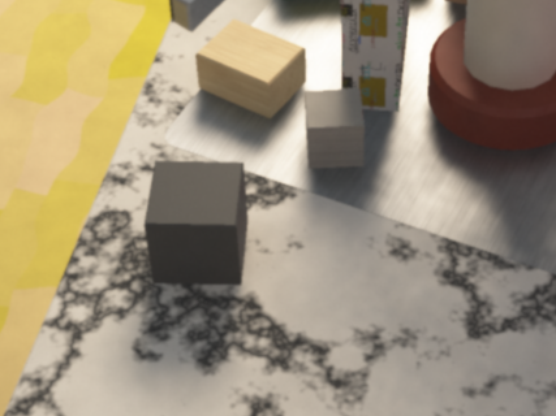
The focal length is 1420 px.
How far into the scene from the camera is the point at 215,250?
80.2 centimetres

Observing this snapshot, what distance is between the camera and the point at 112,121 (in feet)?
6.18

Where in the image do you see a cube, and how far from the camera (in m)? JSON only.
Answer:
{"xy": [335, 128], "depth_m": 0.863}

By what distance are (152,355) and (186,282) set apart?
53mm

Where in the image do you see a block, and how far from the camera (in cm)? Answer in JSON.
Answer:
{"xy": [251, 68], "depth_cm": 90.9}

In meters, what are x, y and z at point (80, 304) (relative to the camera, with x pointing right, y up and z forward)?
(-0.113, -0.055, 0.818)

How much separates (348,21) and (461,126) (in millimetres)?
98

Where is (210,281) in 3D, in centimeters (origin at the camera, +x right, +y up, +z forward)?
(-3.9, -4.2, 82.2)

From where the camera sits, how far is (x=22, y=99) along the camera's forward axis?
1.92 m

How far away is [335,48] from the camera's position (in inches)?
38.07

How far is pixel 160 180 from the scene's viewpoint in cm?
81.3

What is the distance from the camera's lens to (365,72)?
90.0 cm

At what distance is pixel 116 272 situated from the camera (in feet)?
2.74

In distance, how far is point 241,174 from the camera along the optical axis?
815 mm
